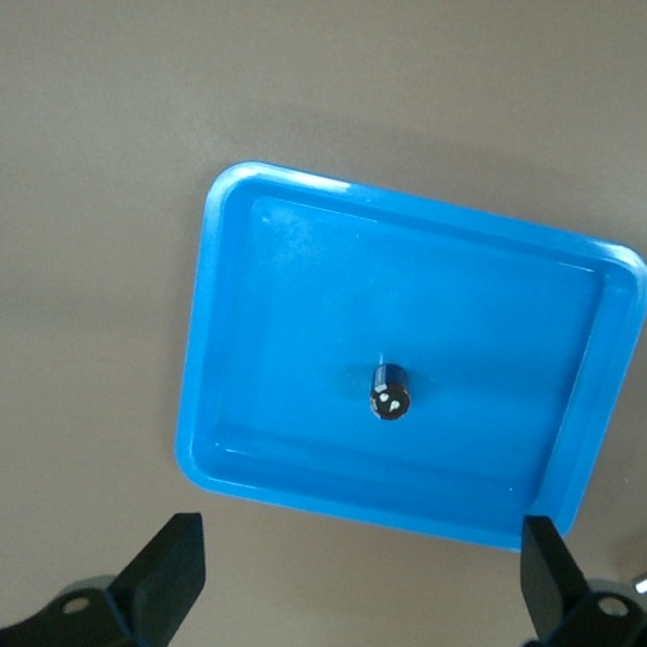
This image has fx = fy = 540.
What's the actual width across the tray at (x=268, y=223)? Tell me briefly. About 331 mm across.
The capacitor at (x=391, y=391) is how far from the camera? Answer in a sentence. It's roughly 398 mm from the lens.
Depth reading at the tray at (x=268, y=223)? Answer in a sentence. Its depth is about 412 mm.
